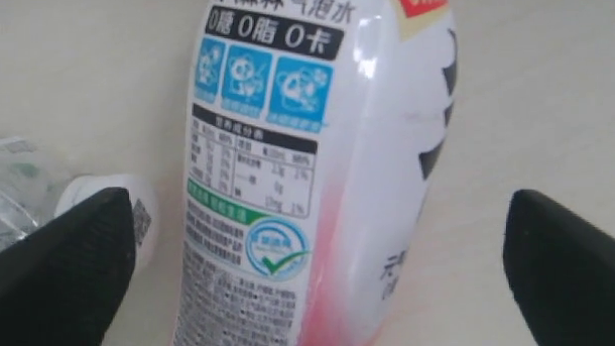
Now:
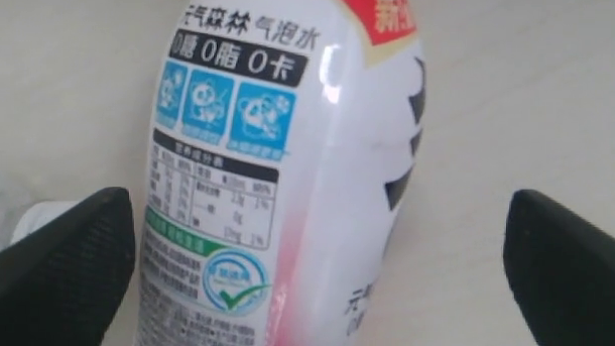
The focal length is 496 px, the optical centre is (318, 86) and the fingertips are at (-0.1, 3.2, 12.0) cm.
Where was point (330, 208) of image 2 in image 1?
[367, 178]
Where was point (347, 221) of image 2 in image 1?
[383, 190]
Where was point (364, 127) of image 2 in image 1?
[399, 99]
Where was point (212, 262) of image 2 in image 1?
[254, 230]
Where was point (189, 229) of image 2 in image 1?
[231, 199]
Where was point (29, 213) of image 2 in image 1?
[70, 187]
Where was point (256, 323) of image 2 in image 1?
[297, 287]
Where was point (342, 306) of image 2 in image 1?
[378, 271]
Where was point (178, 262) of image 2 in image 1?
[221, 231]
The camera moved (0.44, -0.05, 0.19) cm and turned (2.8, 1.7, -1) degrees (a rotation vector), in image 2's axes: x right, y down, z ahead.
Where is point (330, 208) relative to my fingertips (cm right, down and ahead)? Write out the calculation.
In image 1: (367, 178)
Lens distortion: small
With the camera's turn undone = (367, 178) rotated by (-2.8, -1.7, 1) degrees = (351, 204)
Disparity in x = 351 − 330 = 21 px
Pixels from centre = 351 − 318 = 33 px
Depth = (focal length × move right − pixels from centre × move ahead) ÷ disparity = (496 × 0.44 − 33 × 0.19) ÷ 21 = (218.24 − 6.27) ÷ 21 = 211.97 ÷ 21 = 10.1 cm
Right of the camera = (x − centre x) × depth ÷ focal length = (330 − 318) × 10.1 ÷ 496 = 0.2 cm
Down from the camera = (y − centre y) × depth ÷ focal length = (208 − 86) × 10.1 ÷ 496 = 2.5 cm
From the fingertips = (right, down, depth) − fingertips = (0.2, 2.5, 10.1) − (-0.1, 3.2, 12.0) = (0.3, -0.7, -1.9) cm
Between the fingers? maybe
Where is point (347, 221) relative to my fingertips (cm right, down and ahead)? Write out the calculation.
In image 1: (383, 190)
Lens distortion: small
With the camera's turn undone = (383, 190) rotated by (-2.8, -1.7, 1) degrees = (367, 216)
Disparity in x = 367 − 347 = 20 px
Pixels from centre = 367 − 318 = 49 px
Depth = (focal length × move right − pixels from centre × move ahead) ÷ disparity = (496 × 0.44 − 49 × 0.19) ÷ 20 = (218.24 − 9.31) ÷ 20 = 208.93 ÷ 20 = 10.4 cm
Right of the camera = (x − centre x) × depth ÷ focal length = (347 − 318) × 10.4 ÷ 496 = 0.6 cm
Down from the camera = (y − centre y) × depth ÷ focal length = (221 − 86) × 10.4 ÷ 496 = 2.8 cm
From the fingertips = (right, down, depth) − fingertips = (0.6, 2.8, 10.4) − (-0.1, 3.2, 12.0) = (0.7, -0.4, -1.6) cm
Between the fingers? yes
